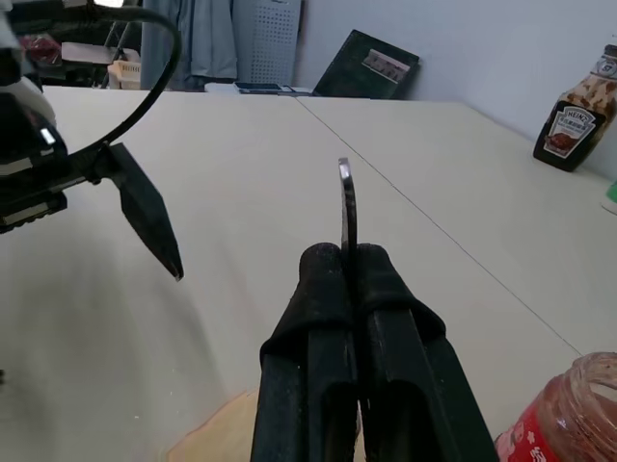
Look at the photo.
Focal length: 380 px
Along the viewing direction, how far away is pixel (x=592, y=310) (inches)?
12.4 inches
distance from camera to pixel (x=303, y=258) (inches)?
3.6 inches
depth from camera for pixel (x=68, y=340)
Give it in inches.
8.3 inches
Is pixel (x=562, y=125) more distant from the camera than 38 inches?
no
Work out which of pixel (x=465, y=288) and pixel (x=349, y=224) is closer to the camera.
pixel (x=349, y=224)
